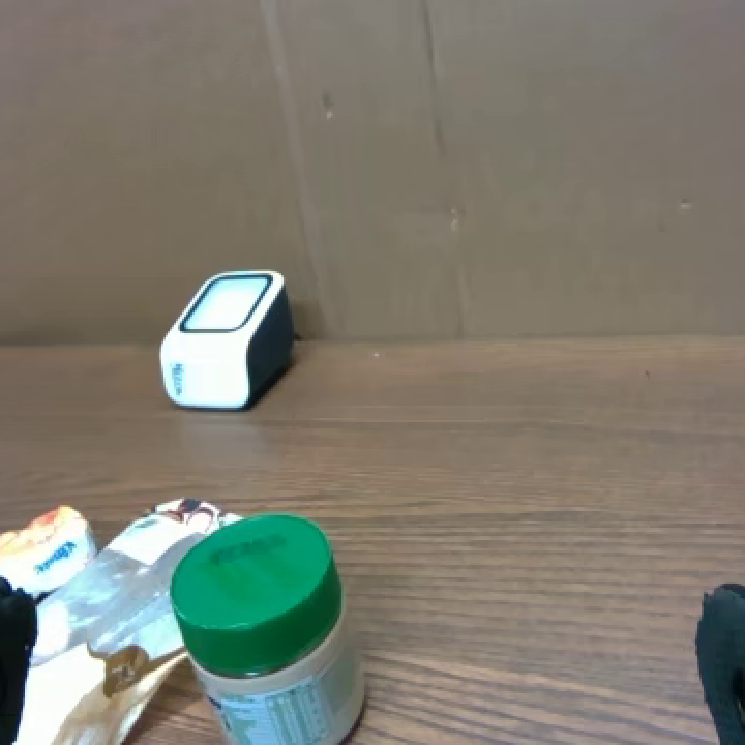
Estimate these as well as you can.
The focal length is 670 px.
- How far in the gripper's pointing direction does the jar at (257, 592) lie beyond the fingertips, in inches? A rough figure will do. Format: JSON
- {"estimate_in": 5}
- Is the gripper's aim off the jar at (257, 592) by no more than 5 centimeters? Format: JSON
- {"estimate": false}
